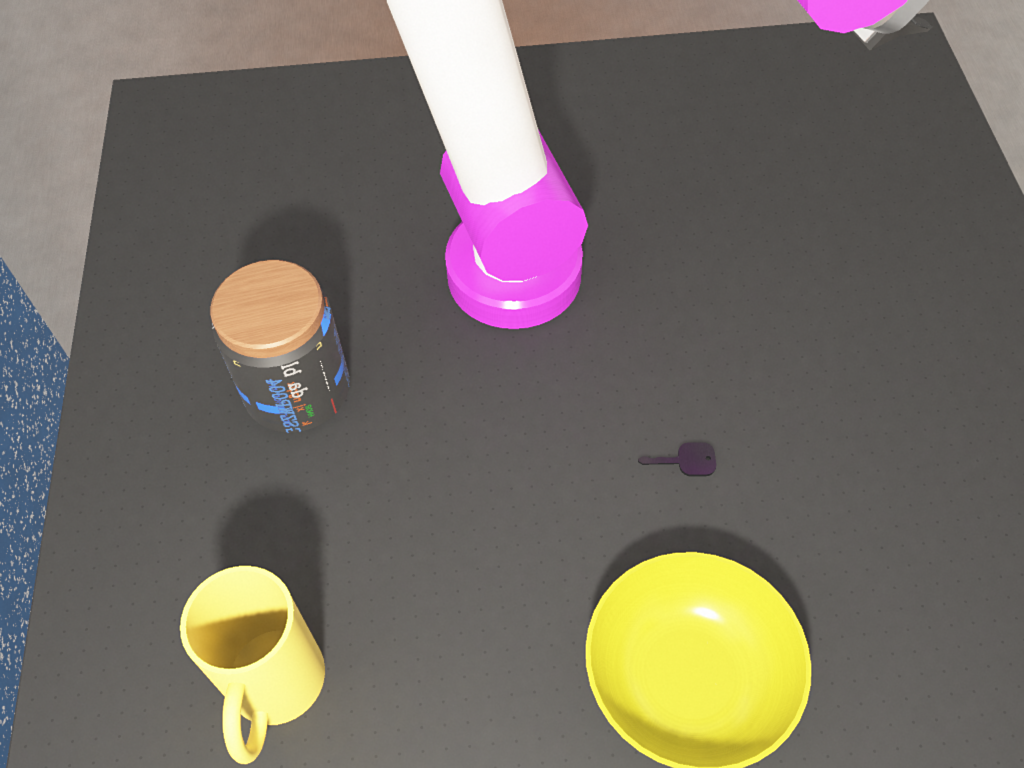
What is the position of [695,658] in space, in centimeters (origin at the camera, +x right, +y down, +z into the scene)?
(12.4, 18.6, 70.4)

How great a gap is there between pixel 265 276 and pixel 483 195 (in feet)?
0.549

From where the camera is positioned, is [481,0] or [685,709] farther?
[685,709]

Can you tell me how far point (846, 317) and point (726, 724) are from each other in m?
0.358

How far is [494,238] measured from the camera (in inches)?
30.01

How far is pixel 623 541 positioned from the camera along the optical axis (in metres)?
0.755

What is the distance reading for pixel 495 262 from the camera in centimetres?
78.5

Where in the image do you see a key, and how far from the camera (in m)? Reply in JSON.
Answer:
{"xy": [689, 459], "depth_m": 0.787}

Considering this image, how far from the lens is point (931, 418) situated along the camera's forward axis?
2.644 feet

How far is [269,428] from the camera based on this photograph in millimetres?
804

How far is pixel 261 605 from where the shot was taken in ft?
2.227

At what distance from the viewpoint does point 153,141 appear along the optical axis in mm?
984

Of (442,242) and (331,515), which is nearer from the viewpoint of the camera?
(331,515)

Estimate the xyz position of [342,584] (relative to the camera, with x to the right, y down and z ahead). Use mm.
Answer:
(-121, 143, 741)

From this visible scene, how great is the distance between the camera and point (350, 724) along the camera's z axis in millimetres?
688

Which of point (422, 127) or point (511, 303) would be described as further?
point (422, 127)

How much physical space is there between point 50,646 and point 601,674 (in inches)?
15.00

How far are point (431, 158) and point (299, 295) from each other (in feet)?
0.932

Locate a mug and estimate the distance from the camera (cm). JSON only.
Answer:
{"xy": [241, 637], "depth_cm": 70.3}
